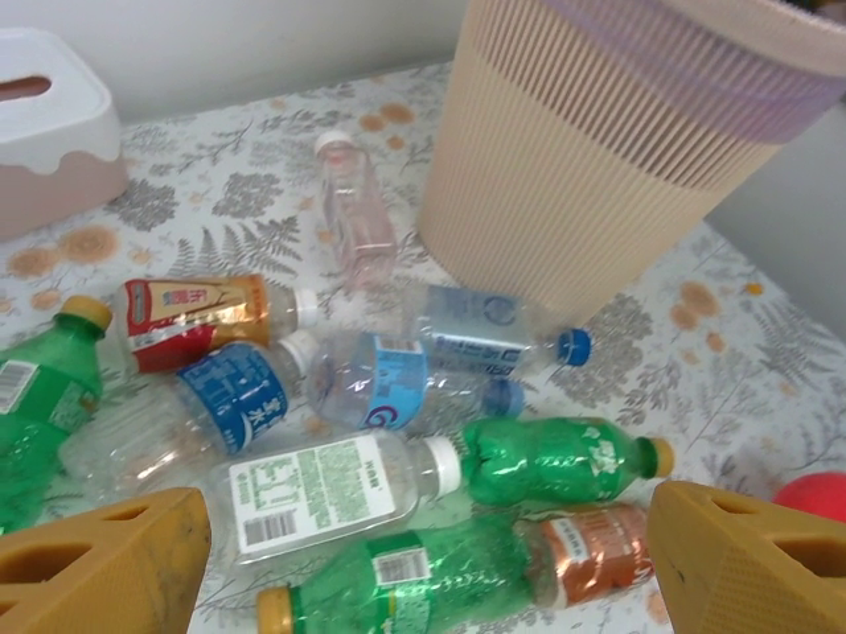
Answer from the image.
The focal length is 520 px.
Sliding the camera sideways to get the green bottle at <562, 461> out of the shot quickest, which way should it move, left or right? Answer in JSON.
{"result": "left"}
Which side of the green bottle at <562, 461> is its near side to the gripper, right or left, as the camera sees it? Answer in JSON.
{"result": "left"}
